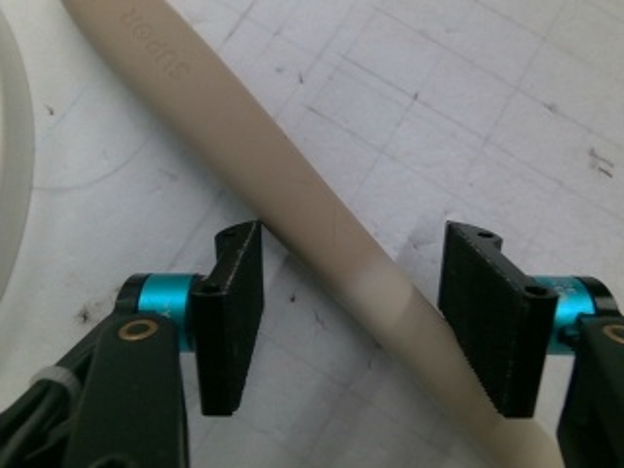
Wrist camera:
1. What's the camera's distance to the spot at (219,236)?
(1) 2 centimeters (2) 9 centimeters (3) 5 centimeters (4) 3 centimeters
(2) 9 centimeters
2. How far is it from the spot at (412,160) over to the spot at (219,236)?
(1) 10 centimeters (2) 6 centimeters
(2) 6 centimeters
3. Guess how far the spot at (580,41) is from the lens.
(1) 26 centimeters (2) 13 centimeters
(2) 13 centimeters
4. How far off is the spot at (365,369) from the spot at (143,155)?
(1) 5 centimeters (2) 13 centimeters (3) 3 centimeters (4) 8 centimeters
(4) 8 centimeters
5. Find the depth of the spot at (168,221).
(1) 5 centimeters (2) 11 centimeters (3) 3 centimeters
(2) 11 centimeters
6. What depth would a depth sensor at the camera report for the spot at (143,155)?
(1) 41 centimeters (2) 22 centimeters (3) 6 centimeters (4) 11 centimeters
(4) 11 centimeters
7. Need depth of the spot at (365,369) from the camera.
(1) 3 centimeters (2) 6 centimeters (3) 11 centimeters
(3) 11 centimeters
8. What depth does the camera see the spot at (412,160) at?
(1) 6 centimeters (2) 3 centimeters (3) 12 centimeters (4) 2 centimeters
(3) 12 centimeters
